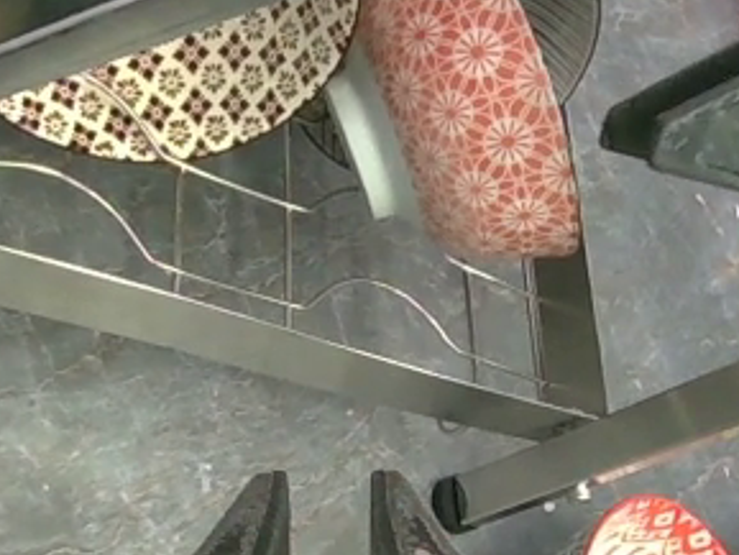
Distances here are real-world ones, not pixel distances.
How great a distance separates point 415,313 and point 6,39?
30.0 cm

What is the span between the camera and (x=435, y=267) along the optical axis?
17.67 inches

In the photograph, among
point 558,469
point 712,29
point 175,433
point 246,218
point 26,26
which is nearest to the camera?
point 26,26

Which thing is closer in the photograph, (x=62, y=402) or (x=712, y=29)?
(x=62, y=402)

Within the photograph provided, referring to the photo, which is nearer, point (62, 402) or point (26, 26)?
point (26, 26)

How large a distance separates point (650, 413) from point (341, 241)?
5.87 inches

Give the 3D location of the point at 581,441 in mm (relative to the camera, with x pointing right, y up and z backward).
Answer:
(74, -58, -349)

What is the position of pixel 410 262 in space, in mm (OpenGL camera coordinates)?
(17, 6, -438)

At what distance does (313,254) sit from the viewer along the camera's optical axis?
40.2cm

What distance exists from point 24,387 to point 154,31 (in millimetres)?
194

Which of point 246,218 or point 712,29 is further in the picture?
point 712,29

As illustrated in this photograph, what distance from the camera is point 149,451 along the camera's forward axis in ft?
1.04

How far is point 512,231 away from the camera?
0.992ft

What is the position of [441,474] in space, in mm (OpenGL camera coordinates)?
(29, -80, -400)

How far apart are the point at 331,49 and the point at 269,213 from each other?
0.323 feet

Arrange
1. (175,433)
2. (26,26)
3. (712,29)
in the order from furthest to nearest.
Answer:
(712,29), (175,433), (26,26)

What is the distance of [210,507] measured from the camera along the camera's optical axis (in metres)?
0.32

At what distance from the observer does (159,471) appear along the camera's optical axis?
31.7cm

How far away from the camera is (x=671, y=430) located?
31.6cm

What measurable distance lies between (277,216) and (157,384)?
9.6cm

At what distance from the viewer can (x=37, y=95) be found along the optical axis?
0.978ft

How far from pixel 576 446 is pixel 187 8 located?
0.843 feet

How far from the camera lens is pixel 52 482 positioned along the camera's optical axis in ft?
0.96
